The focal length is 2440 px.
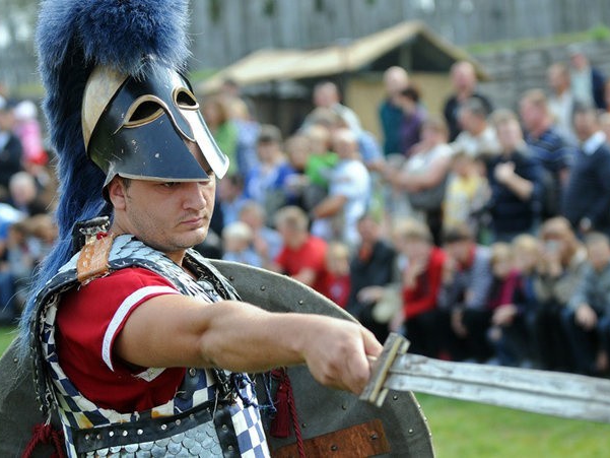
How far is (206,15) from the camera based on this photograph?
3619 cm

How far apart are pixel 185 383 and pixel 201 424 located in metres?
0.11

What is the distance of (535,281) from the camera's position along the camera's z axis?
16.4 m

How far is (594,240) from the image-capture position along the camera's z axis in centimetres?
1559

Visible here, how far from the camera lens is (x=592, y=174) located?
55.4ft

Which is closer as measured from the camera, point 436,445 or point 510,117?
point 436,445

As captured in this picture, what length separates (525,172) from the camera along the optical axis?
17.7 m

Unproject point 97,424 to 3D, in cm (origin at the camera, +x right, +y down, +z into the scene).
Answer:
(-53, 50, 624)

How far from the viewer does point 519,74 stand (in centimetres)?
2921

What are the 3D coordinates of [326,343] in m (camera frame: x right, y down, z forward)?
(0.04, 0.23, 4.82)

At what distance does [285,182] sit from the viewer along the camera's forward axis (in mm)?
21251

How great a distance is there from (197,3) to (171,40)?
29111 mm

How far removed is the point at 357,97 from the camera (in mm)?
28045

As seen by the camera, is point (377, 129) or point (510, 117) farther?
point (377, 129)

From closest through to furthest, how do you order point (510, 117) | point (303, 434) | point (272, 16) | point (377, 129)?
1. point (303, 434)
2. point (510, 117)
3. point (377, 129)
4. point (272, 16)

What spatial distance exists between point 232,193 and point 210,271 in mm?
15251

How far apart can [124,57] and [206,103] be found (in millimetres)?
17969

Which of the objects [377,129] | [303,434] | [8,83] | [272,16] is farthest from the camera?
[8,83]

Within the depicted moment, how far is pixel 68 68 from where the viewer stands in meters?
6.68

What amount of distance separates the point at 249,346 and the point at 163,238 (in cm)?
121

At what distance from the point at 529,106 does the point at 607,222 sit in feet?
4.81

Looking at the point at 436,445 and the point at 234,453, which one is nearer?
the point at 234,453

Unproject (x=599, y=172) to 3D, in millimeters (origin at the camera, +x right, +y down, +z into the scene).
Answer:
(2029, -392, 16836)
